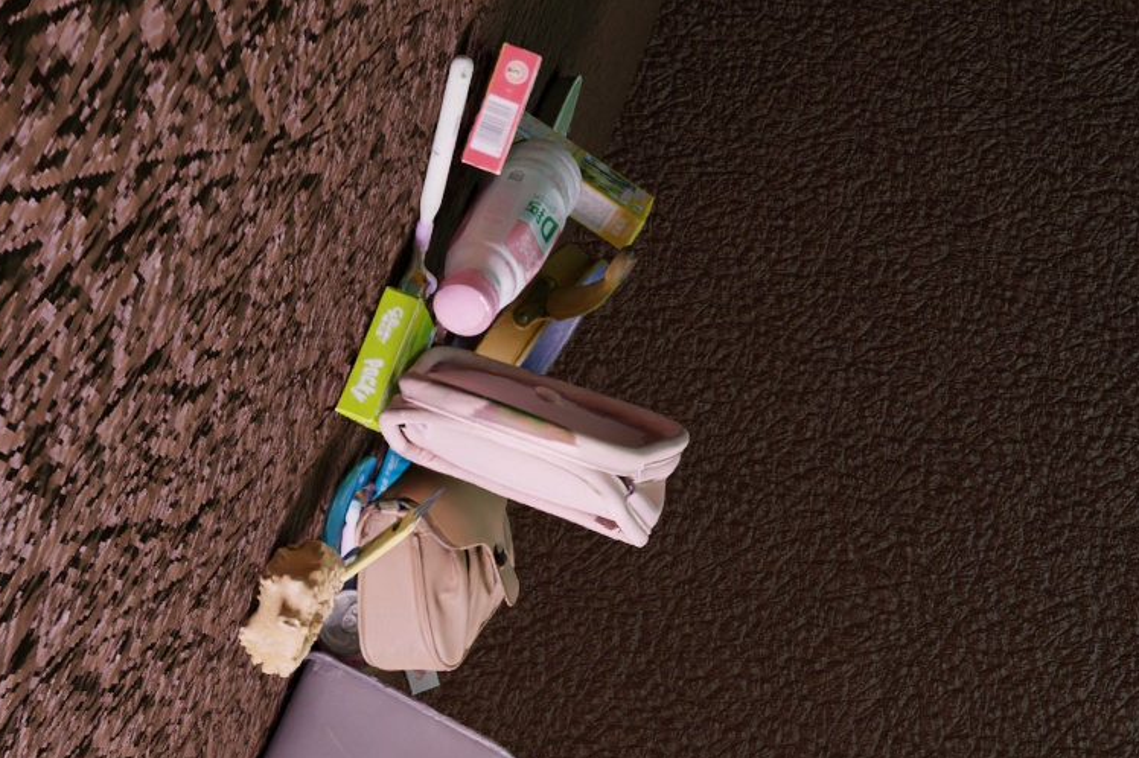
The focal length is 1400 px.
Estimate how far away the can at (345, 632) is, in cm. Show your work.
Edge pixels: (345, 588), (353, 665)
Actual size: about 6.6 cm
Size in pixels = sqrt((353 - 345)^2 + (665 - 588)^2) = 77 px
Depth = focal length * actual size / size in pixels = 1400 * 6.6 / 77 = 120.0 cm
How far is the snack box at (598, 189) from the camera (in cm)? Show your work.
Edge pixels: (515, 137), (645, 222)
Actual size: about 12.2 cm
Size in pixels = sqrt((645 - 515)^2 + (222 - 137)^2) = 155 px
Depth = focal length * actual size / size in pixels = 1400 * 12.2 / 155 = 110.2 cm
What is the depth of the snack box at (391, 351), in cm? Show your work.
Edge pixels: (418, 297), (363, 426)
Actual size: about 9.4 cm
Size in pixels = sqrt((418 - 363)^2 + (426 - 297)^2) = 140 px
Depth = focal length * actual size / size in pixels = 1400 * 9.4 / 140 = 94.0 cm
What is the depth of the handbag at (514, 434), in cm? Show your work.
Edge pixels: (398, 386), (666, 489)
Actual size: about 18.3 cm
Size in pixels = sqrt((666 - 398)^2 + (489 - 386)^2) = 287 px
Depth = focal length * actual size / size in pixels = 1400 * 18.3 / 287 = 89.3 cm
